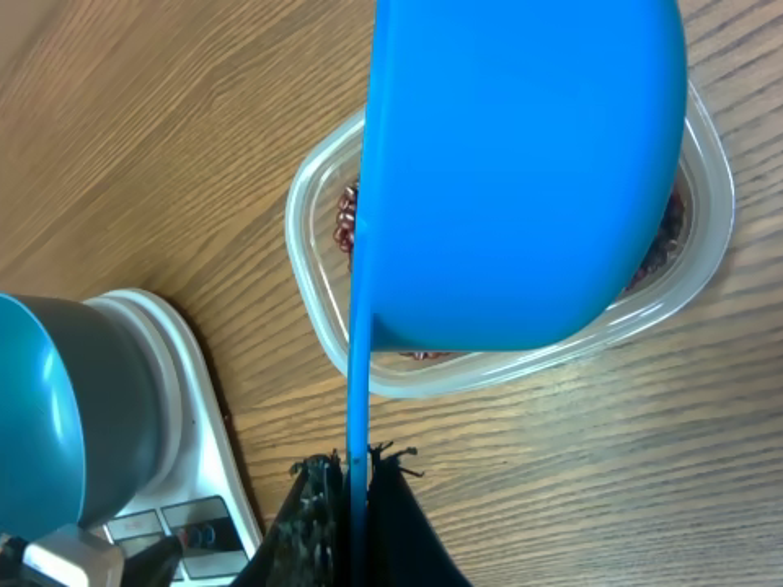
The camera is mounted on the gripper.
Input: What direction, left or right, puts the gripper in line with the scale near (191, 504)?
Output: left
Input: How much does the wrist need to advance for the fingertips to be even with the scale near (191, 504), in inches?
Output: approximately 8 inches
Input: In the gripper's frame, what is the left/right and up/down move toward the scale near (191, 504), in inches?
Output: left by 5 inches / down by 8 inches
